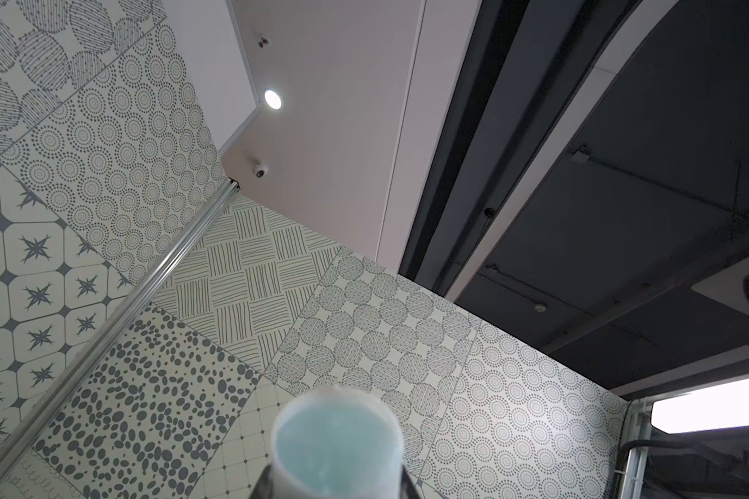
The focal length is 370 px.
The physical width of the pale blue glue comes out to 1.8 cm.
